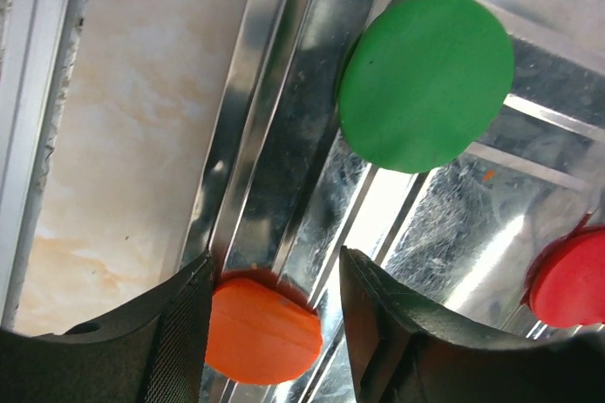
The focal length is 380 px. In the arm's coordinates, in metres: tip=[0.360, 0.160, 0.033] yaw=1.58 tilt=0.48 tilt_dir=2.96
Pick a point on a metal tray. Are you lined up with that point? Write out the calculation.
Metal tray: at (456, 224)
Going straight down, the gripper lands at: (278, 238)
Offset right in the image ≈ 0.081 m
Offset up in the image ≈ 0.004 m
Image right, in the arm's axes = (cos(yaw), sin(yaw)) = (cos(1.58), sin(1.58)) = (-0.009, 1.000)
Image up, in the arm's axes = (-sin(yaw), cos(yaw)) = (-1.000, -0.009)
Move = offset right × image right + offset up × image up = 0.081 × (-0.009, 1.000) + 0.004 × (-1.000, -0.009) = (-0.005, 0.081) m
Goal = tip + move = (0.360, 0.160) + (-0.005, 0.081) = (0.355, 0.241) m
Distance to move = √((-0.005)² + 0.081²) = 0.081 m
Lined up (within 0.02 m)? 0.081 ≥ 0.02, so no
